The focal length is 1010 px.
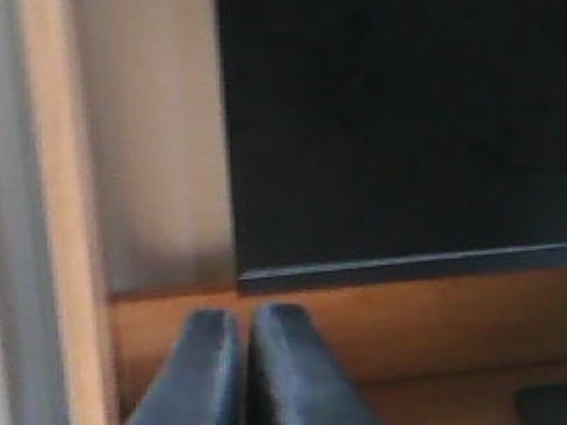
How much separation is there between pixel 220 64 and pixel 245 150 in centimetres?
4.2

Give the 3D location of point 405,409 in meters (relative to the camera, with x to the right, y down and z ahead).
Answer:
(0.078, 0.127, 0.679)

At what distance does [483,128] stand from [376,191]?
58 mm

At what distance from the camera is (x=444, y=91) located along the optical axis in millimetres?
474

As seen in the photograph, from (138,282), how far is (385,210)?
0.265m

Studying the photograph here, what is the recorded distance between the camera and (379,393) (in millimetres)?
697

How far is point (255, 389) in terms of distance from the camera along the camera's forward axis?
10.0cm

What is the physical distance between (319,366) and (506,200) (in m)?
0.410

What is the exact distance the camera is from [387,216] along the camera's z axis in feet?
1.613

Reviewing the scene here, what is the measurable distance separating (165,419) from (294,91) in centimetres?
38.0

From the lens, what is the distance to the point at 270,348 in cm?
10.5

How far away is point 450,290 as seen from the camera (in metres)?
0.696

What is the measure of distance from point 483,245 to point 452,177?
0.039m

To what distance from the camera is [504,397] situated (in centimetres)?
68.6

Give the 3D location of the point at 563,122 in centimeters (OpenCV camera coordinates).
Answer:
(13.2, -4.3, 48.9)

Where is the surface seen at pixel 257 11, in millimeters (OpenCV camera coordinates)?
(-12, -90, 450)

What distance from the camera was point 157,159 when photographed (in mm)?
673

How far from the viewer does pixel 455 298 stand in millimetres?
699
